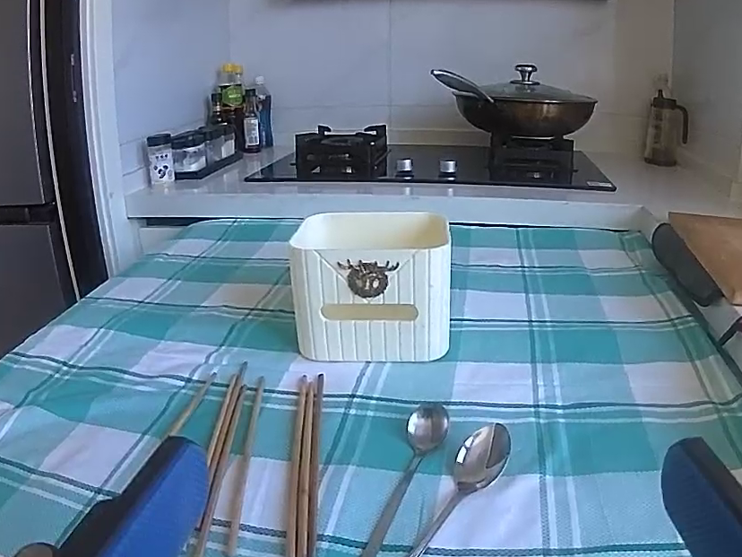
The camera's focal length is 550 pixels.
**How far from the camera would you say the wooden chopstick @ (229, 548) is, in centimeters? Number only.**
32.7

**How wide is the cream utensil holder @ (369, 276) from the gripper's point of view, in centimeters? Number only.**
15.6

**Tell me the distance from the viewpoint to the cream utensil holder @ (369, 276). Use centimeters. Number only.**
52.9

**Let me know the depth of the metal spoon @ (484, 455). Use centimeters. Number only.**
40.8

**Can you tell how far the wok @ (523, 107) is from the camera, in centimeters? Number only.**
106.0

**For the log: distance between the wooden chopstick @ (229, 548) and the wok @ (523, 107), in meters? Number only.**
0.957

